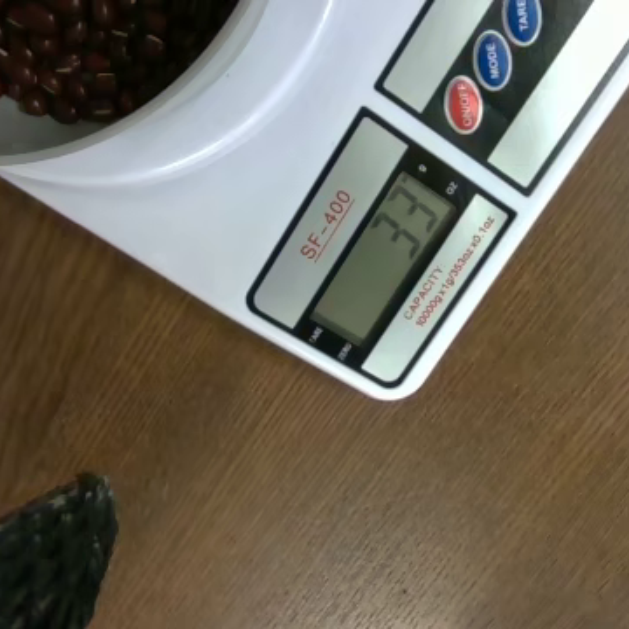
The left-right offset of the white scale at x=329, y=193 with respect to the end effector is 17 millimeters to the left.
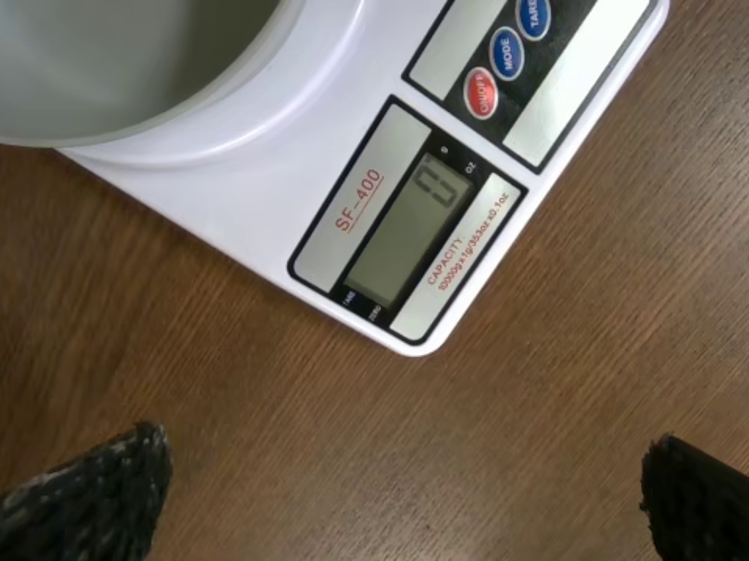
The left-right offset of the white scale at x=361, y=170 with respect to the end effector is 17 millimeters to the left.
